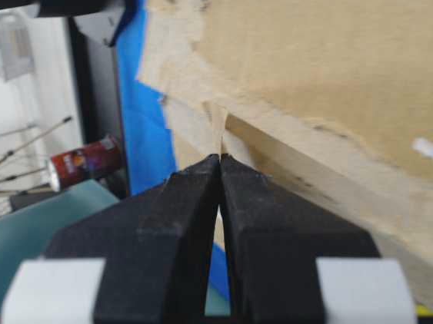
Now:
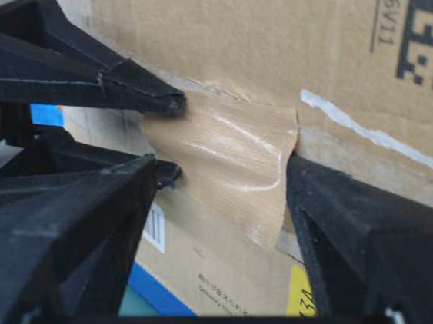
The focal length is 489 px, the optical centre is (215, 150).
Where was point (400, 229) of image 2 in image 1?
on the gripper
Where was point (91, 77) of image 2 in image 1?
moved
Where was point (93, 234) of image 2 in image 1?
on the gripper
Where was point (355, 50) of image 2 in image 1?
out of view
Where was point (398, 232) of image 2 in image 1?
on the gripper
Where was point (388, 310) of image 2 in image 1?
on the gripper
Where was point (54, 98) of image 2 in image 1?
moved
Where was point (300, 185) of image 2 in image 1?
on the gripper
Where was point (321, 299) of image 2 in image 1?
on the gripper
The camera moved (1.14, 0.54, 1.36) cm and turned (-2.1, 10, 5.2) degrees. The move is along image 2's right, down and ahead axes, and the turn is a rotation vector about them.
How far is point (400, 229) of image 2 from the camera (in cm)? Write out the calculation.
Match in image 1: it moves with the camera, so can't triangulate
Depth ≈ 9.4 cm
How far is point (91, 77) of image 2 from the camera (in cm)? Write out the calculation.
Match in image 1: it moved, so can't triangulate
Depth ≈ 17.9 cm
